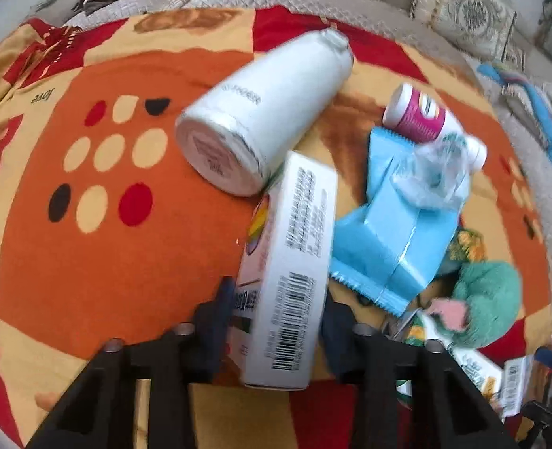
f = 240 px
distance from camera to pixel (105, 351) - 0.060 m
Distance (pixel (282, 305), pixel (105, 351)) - 0.069 m
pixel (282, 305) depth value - 0.091 m
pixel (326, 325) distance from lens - 0.089 m
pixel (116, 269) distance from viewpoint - 0.130 m
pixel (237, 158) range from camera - 0.112 m
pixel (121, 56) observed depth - 0.213 m
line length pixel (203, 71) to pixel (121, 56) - 0.146 m
